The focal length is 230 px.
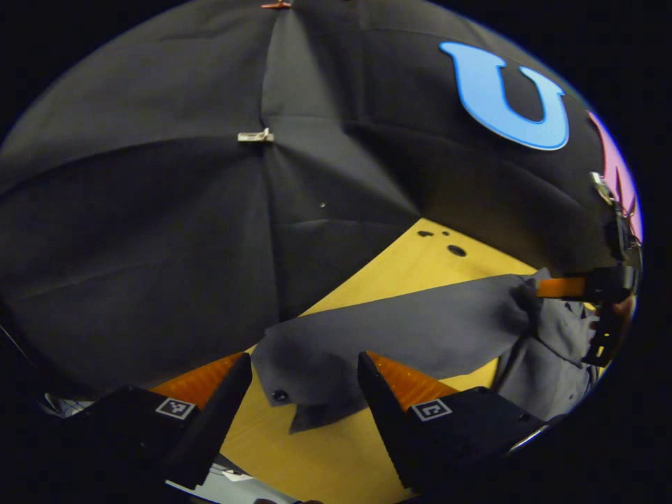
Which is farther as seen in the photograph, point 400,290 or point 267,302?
point 267,302

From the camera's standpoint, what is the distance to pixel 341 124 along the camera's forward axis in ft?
1.746

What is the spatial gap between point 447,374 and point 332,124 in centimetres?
66.5

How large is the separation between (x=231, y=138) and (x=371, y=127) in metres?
0.363

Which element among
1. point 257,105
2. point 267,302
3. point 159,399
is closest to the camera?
point 159,399

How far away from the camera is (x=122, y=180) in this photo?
283 millimetres

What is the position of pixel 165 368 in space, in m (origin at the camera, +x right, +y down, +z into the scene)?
(-0.474, 0.383, 0.417)

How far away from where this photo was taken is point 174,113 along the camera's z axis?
305mm

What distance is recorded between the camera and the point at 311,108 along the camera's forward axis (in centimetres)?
48.5

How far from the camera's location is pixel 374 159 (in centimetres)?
57.4

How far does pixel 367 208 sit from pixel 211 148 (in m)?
0.453

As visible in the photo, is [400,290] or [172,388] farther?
[400,290]

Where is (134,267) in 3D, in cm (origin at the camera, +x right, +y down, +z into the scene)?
(-43.9, 3.7, 34.2)

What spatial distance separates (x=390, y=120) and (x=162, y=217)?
0.614m

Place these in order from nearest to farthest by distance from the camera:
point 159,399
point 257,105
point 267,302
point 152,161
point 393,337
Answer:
point 159,399 → point 393,337 → point 152,161 → point 257,105 → point 267,302

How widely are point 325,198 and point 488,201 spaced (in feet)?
1.476

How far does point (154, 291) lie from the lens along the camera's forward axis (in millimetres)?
386

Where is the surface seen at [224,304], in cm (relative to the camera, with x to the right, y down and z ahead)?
(-29.9, 16.1, 53.6)

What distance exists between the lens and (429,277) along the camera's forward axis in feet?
1.358

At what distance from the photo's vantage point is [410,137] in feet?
1.593

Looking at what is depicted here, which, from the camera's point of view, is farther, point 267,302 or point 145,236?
point 267,302

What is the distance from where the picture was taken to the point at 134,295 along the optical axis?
0.347 m

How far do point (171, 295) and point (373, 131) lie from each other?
704 millimetres
